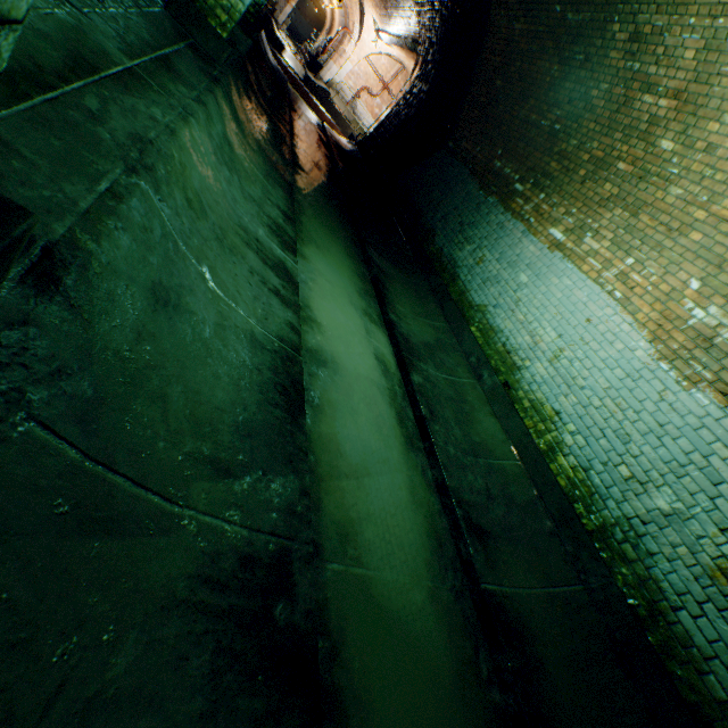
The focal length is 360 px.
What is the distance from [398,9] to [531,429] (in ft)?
62.9

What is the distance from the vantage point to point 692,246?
4.04 metres

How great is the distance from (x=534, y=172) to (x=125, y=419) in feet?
24.3

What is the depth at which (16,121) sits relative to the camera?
1261 millimetres

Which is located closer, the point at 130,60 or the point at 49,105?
the point at 49,105

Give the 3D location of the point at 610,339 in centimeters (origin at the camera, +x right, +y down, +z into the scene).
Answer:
(289, -29, 428)

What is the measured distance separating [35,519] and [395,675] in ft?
5.66

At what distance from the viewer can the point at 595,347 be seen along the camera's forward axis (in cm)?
435

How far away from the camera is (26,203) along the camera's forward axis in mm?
1101

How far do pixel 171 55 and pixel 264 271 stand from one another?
78.7 inches

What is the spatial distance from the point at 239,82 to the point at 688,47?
211 inches

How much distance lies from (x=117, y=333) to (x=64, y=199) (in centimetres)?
49

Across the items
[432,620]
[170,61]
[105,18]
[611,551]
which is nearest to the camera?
[432,620]

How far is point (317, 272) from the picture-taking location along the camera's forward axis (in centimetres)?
410

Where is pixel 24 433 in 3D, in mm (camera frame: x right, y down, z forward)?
(-765, 158, 820)

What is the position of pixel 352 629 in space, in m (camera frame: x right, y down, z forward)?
(-0.06, 1.24, 1.71)

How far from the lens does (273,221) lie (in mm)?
3553

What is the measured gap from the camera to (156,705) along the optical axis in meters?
0.90

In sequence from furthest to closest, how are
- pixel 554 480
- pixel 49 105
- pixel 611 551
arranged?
pixel 554 480, pixel 611 551, pixel 49 105

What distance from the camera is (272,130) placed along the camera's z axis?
227 inches

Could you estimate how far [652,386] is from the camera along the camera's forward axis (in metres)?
3.78

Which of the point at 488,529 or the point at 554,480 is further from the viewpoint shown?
the point at 554,480

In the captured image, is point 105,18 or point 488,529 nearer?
point 105,18
